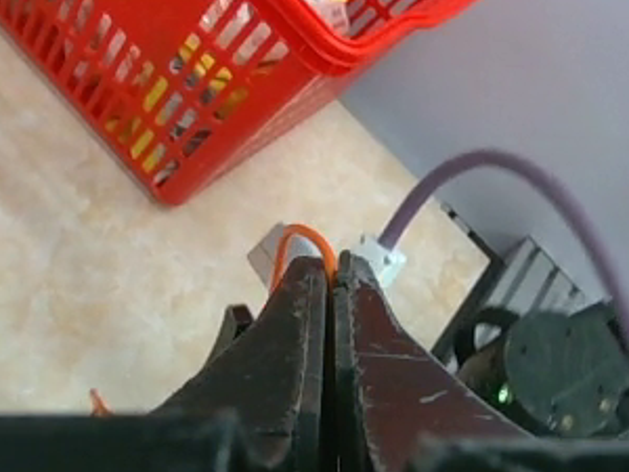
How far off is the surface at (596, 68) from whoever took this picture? 0.741 m
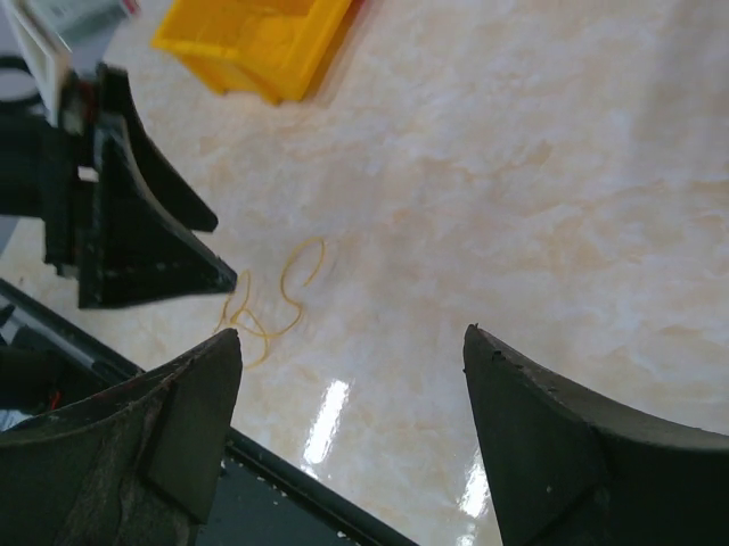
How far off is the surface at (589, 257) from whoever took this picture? 0.284 m
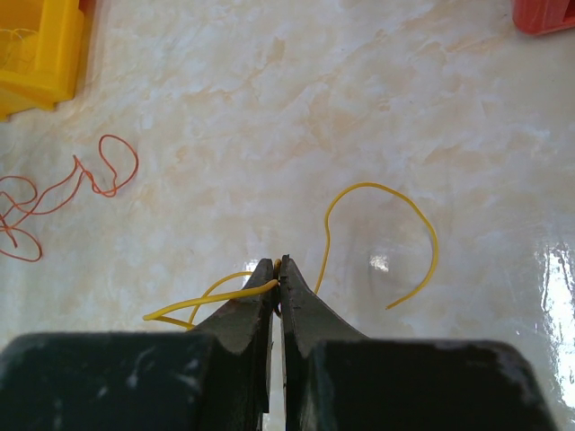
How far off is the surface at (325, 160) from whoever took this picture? 0.239 m
